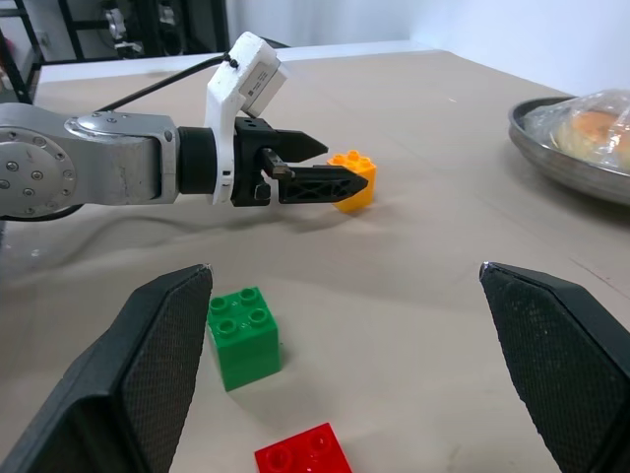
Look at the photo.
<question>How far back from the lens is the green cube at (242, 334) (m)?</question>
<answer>0.183 m</answer>
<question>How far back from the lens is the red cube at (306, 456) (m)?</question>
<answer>0.140 m</answer>
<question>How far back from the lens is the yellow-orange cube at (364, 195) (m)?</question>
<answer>0.328 m</answer>
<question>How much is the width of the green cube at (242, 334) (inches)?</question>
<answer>1.2 in</answer>
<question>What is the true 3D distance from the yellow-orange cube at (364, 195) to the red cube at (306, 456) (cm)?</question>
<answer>22.5 cm</answer>
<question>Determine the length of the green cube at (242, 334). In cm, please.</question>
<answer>4.6 cm</answer>
